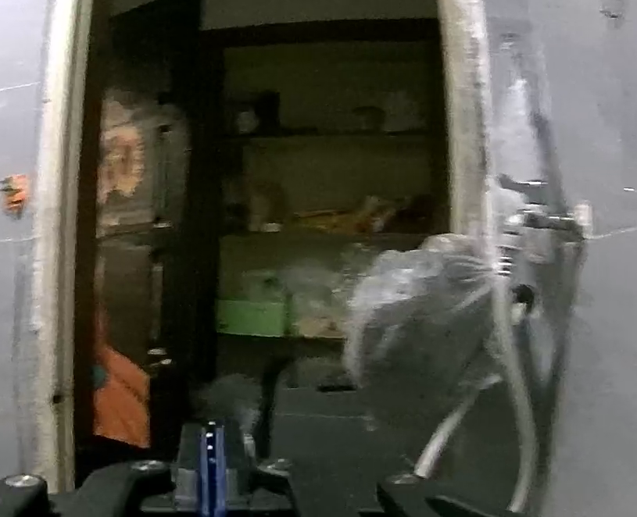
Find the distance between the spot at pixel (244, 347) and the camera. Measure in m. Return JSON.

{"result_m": 2.146}

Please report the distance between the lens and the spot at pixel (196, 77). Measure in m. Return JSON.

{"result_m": 1.826}

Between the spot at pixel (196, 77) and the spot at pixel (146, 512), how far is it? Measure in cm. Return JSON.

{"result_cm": 189.2}

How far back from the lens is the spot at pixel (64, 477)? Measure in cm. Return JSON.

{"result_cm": 98.6}

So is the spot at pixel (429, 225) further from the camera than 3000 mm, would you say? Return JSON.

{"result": false}

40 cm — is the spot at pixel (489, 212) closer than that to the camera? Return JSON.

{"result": false}

